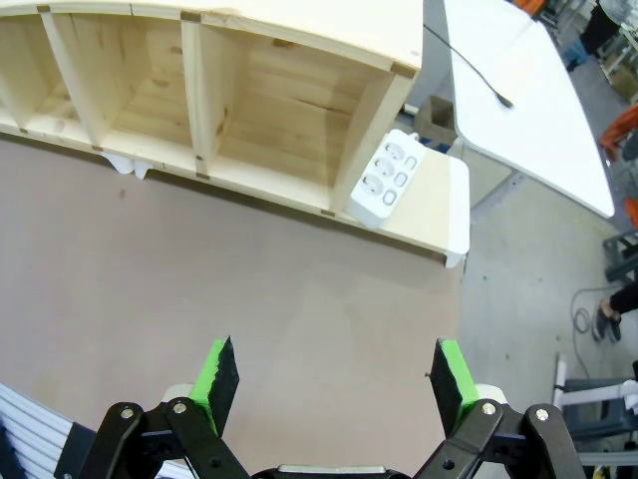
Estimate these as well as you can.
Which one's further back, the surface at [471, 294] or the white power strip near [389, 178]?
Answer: the surface at [471, 294]
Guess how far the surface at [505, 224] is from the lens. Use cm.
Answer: 187.5 cm
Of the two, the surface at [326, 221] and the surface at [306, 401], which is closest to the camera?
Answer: the surface at [306, 401]
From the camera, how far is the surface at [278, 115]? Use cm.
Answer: 55.9 cm
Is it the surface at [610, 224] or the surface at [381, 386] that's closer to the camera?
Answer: the surface at [381, 386]
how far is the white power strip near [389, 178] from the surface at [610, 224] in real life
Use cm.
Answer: 277.9 cm
